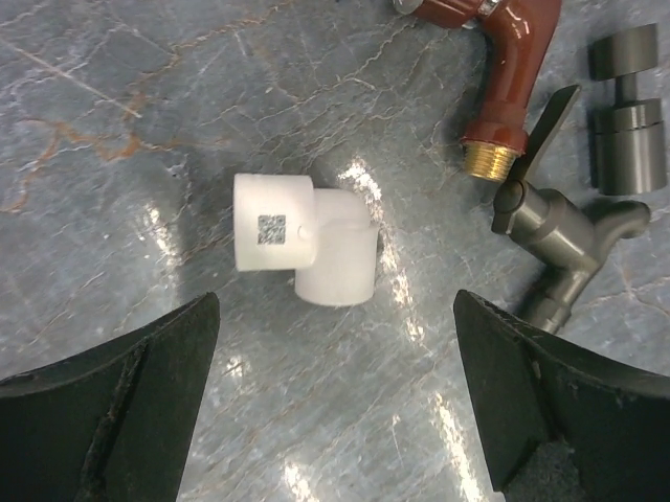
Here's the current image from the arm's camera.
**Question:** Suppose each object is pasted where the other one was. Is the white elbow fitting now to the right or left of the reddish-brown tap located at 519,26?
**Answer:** right

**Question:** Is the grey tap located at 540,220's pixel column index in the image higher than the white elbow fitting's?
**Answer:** yes

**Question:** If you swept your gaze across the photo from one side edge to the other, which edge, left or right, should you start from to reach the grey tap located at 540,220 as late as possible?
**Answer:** left

